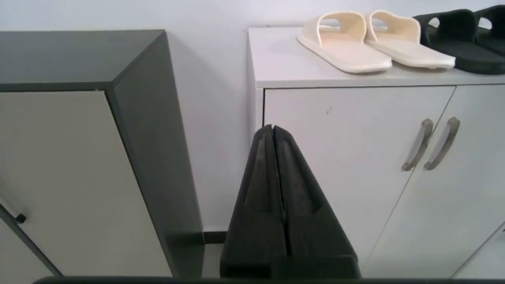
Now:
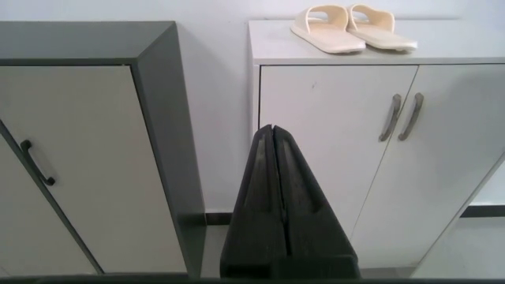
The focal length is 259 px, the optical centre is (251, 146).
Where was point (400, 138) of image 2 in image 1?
[427, 167]
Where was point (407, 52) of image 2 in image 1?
[442, 70]
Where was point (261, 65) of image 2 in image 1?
[265, 89]
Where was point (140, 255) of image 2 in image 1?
out of view
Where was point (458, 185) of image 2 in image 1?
[489, 214]
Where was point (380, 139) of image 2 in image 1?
[404, 168]
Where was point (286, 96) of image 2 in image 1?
[295, 123]
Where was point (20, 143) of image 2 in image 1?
out of view
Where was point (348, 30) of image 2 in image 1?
[366, 41]
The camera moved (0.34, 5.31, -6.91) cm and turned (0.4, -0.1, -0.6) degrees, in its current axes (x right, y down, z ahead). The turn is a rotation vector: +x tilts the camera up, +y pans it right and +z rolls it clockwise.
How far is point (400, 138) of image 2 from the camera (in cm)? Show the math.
Match in image 1: (427, 167)
Lens distortion: small
With the camera's turn undone = (427, 167) rotated by (-0.4, 0.1, 0.6) degrees = (428, 171)
Parallax in y = 171 - 138 = 33 px
Pixels from centre = 171 - 146 = 25 px
Depth = (focal length × move down - pixels from centre × move ahead) / parallax = (259 × 5.31 - 25 × (-6.91)) / 33 = (1375.29 - (-172.75)) / 33 = 1548.04 / 33 = 46.9 cm
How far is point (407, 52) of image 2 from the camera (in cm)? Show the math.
Match in image 1: (442, 70)
Lens distortion: small
With the camera's turn undone = (442, 70) rotated by (-0.4, 0.1, 0.6) degrees = (443, 74)
Parallax in x = 443 - 407 = 36 px
Pixels from centre = 443 - 251 = 192 px
Depth = (focal length × move right - pixels from centre × move ahead) / parallax = (259 × 0.34 - 192 × (-6.91)) / 36 = (88.06 - (-1326.72)) / 36 = 1414.78 / 36 = 39.3 cm
